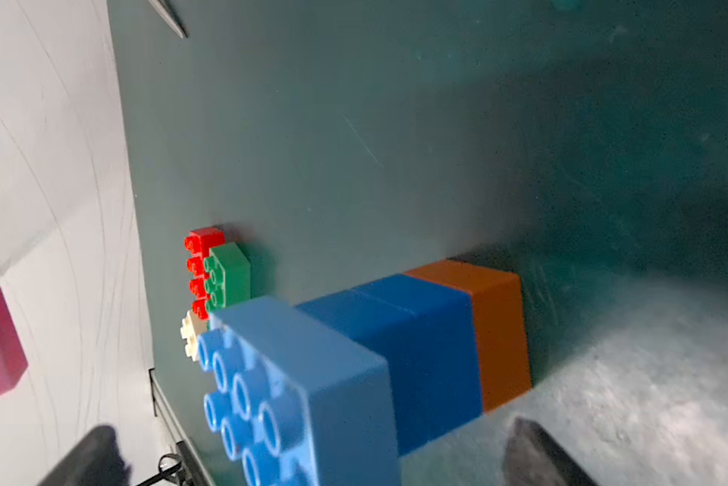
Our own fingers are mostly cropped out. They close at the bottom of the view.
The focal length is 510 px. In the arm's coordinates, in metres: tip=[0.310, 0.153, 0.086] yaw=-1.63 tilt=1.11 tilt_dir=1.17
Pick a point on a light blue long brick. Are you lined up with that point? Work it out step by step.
Light blue long brick: pixel (301, 421)
Going straight down, the gripper lands at: (300, 460)
Offset right in the picture: about 0.001 m
Offset up in the picture: about 0.007 m
Picture right, in the arm's axes = (cos(yaw), sin(yaw)) = (cos(-1.63), sin(-1.63)) = (-0.059, -0.998)
Picture up, in the arm's axes = (-sin(yaw), cos(yaw)) = (0.998, -0.059)
Move = offset right * picture right + offset up * picture up = 0.001 * (-0.059, -0.998) + 0.007 * (0.998, -0.059) = (0.007, -0.001) m
New position = tip + move = (0.310, 0.153) + (0.007, -0.001) = (0.317, 0.152) m
Distance to move = sqrt(0.007^2 + (-0.001)^2) = 0.007 m
Lined up (within 0.02 m)? 0.007 < 0.02, so yes
